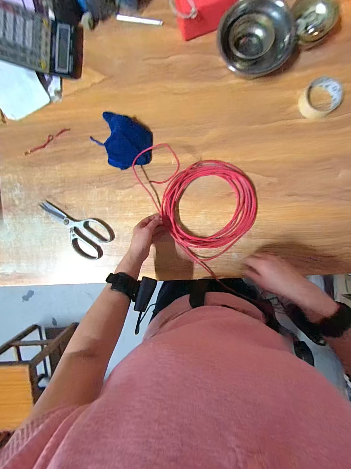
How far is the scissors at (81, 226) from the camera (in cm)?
52.8
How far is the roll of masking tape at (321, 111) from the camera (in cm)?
46.0
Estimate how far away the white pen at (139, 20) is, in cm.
50.2
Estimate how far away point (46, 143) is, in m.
0.521
